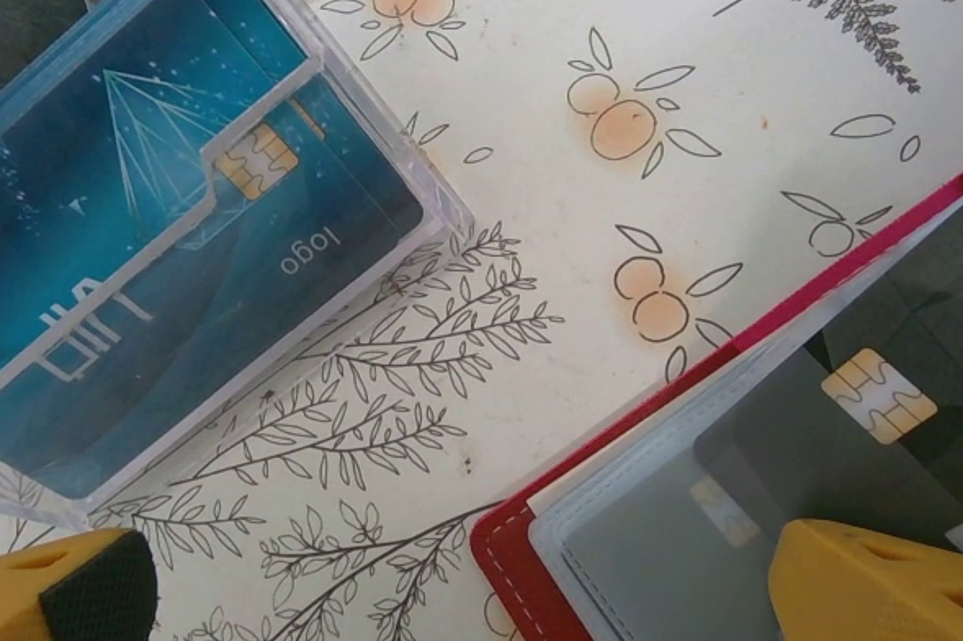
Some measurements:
If you want to line up with the dark chip card at (847, 466), is it a left or a right move? Format: JSON
=> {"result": "right"}
How much up or down, in end-effector terms, separates the jaws' aim from the dark chip card at (847, 466)? Report lengths in cm. Format: JSON Use signs: + is up.
=> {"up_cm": 1.5}
